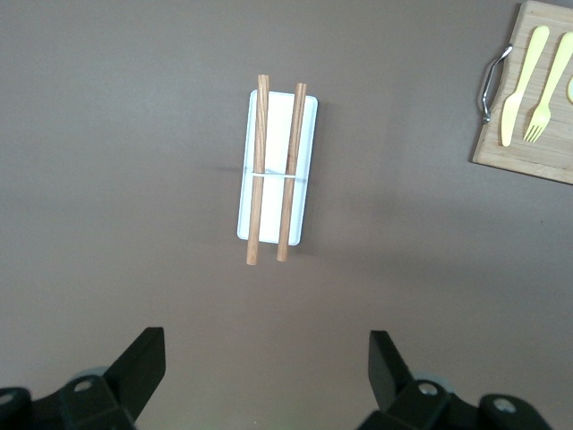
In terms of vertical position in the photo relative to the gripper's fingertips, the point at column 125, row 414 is further down.
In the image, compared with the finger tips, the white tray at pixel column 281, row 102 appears higher.
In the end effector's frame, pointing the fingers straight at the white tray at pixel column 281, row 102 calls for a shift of 0.2cm left and 20.6cm up.
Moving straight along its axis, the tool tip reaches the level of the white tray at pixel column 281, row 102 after 38.1cm.
